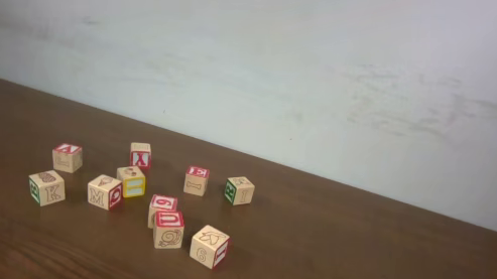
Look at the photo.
Input: Before I pick it up, is the pale block at <46, 181> wider than 1 inch? True or false?
Output: True.
Input: How far off is the pale block at <46, 181> from whoever took this picture? A rough figure will do. Don't use digits.
Output: Fifteen inches.
